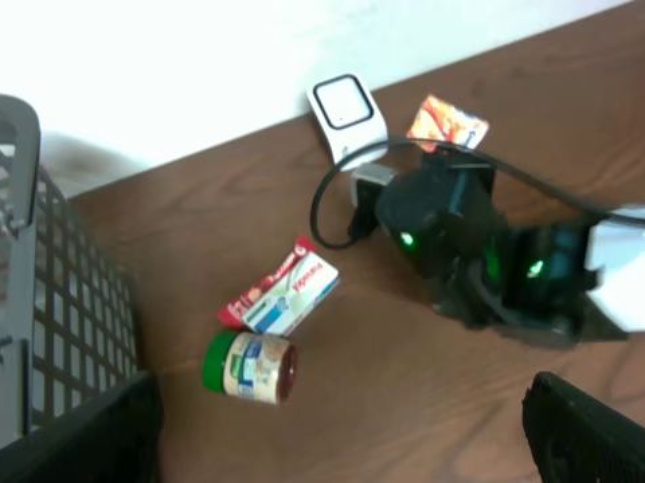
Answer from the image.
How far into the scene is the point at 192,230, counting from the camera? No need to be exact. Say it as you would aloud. sixty-four centimetres
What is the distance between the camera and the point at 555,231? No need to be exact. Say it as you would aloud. twenty-nine centimetres
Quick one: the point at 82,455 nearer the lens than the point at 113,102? yes
